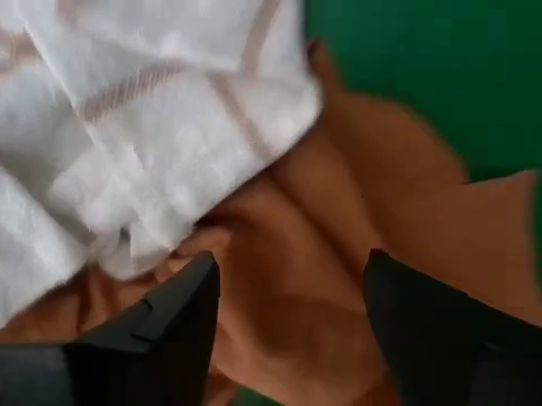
Input: Checking: how far is the white checked towel at (x=61, y=147) from the point at (x=470, y=379)?
(A) 6.3cm
(B) 12.2cm
(C) 3.2cm
(D) 23.8cm
Output: (B)
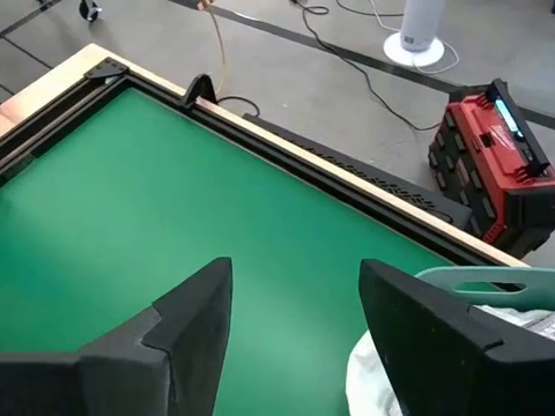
Input: Checking: how far is the point at (x=71, y=208) from the point at (x=387, y=74)?
(A) 91.2cm
(B) 172.9cm
(C) 48.2cm
(D) 327.7cm
Output: (B)
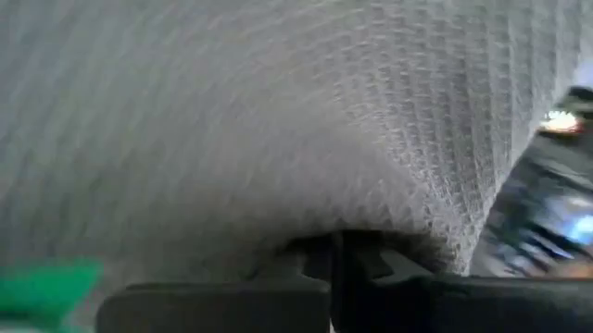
Input: Checking: how far is the point at (x=367, y=288) from the point at (x=336, y=235)?
Output: 1.8cm
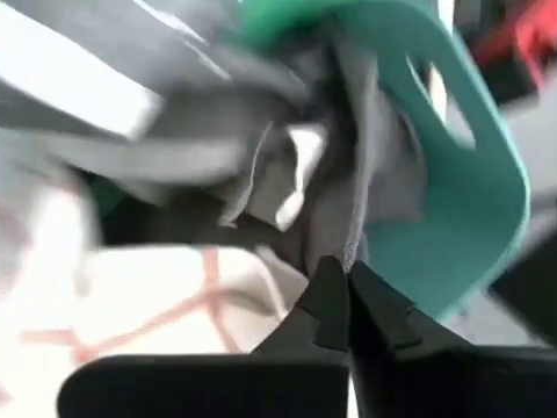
Input: Checking: how far is the point at (x=66, y=124) from the point at (x=432, y=267)?
(A) 30.0cm
(B) 19.6cm
Output: (B)
